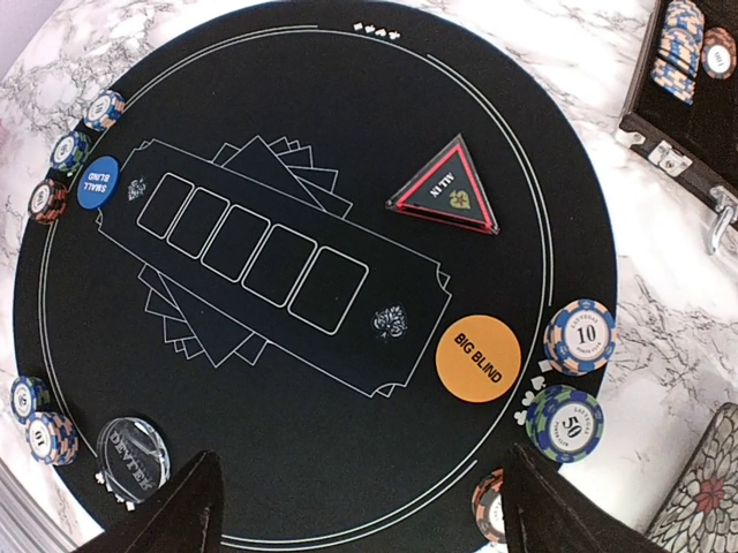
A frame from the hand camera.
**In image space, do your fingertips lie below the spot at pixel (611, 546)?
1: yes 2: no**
2

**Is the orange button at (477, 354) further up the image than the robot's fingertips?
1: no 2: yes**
2

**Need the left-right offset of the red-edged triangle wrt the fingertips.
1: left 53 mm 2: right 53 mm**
2

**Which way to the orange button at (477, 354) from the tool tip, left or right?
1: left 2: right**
2

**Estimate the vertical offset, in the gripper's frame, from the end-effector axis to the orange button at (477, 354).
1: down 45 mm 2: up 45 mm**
1

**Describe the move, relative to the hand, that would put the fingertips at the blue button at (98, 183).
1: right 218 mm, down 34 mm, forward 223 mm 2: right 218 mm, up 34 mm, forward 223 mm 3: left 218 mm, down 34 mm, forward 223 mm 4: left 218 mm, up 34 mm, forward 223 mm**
4

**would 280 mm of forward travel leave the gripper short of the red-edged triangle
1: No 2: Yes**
1

